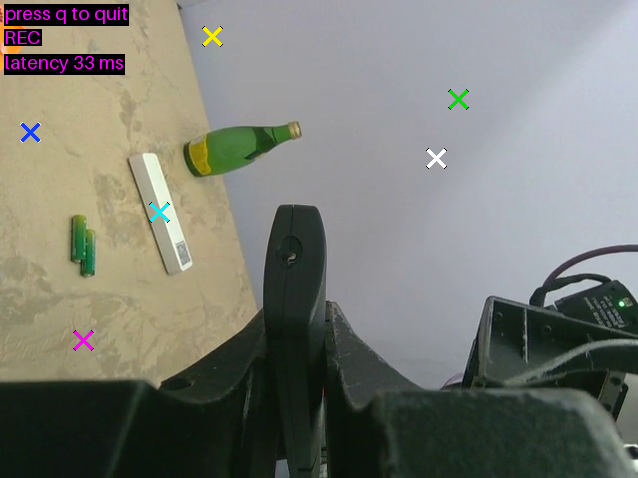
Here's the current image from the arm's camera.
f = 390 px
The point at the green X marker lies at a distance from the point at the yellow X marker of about 51.8 cm.
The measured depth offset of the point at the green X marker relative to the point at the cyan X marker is 29.4 cm.
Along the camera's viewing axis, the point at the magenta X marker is 32.3 cm out.
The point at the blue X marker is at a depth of 32.2 cm.
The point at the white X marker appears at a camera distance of 76.4 cm.
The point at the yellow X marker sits 80.1 cm from the camera.
